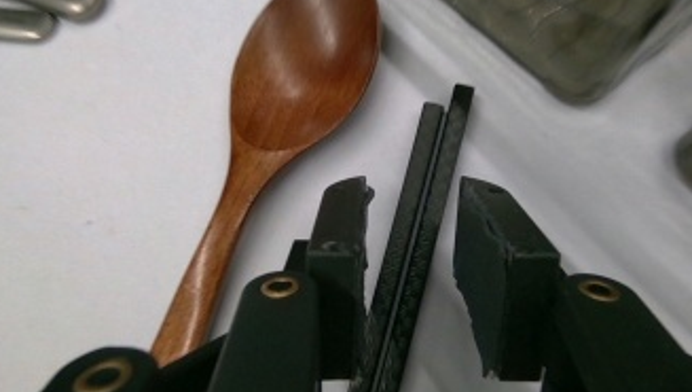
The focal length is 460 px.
Input: is the black chopsticks at (424,189) further away than 62 mm from cam
Output: yep
Input: is the wooden spoon at (288,94) further away than 90 mm from cam
Output: yep
Input: is the point at (180,390) further away than 40 mm from cam
Output: yep
Input: is the point at (267,304) further away than 100 mm from cam
Output: nope
Input: is the point at (530,151) further away than 300 mm from cam
Output: nope
Input: is the point at (597,202) further away than 80 mm from cam
Output: yep
Input: In this picture, how far from the camera is the point at (151,337) in mm? Roughly is fine.
Output: 122 mm
Input: How much further from the lens than the point at (667,11) is the point at (384,149) in mm? Roughly is fine.
Output: 33 mm
